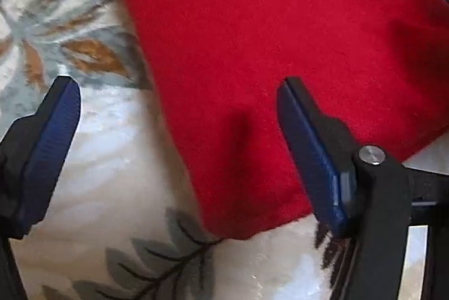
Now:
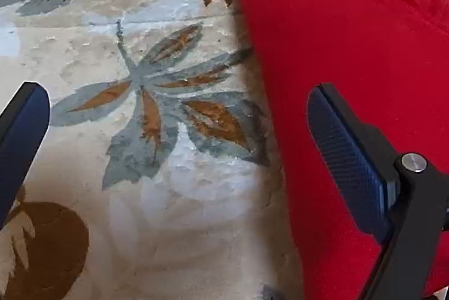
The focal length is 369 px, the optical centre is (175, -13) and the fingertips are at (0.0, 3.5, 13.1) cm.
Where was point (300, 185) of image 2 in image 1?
[180, 101]
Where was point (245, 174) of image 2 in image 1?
[127, 100]
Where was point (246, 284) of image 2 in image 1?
[148, 209]
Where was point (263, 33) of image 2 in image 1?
out of view
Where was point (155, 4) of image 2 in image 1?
out of view
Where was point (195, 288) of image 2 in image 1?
[98, 222]
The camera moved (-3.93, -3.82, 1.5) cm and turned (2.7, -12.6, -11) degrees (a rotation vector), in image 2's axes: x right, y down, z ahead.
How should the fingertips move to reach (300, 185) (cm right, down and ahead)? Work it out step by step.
Match in image 1: (180, 101)
Lens distortion: too large to triangulate
Depth by eye ≈ 15.7 cm
Right of the camera ≈ 6.2 cm
Down from the camera ≈ 9.8 cm
From the fingertips = (right, down, depth) - fingertips = (6.2, 9.8, 15.7) - (0.0, 3.5, 13.1) = (6.2, 6.3, 2.6) cm
Would closing now pinch that exact spot? no
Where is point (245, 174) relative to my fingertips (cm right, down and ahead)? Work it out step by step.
Match in image 1: (127, 100)
Lens distortion: too large to triangulate
Depth by eye ≈ 20.9 cm
Right of the camera ≈ 4.4 cm
Down from the camera ≈ 11.8 cm
From the fingertips = (right, down, depth) - fingertips = (4.4, 11.8, 20.9) - (0.0, 3.5, 13.1) = (4.4, 8.3, 7.8) cm
Would closing now pinch that exact spot? no
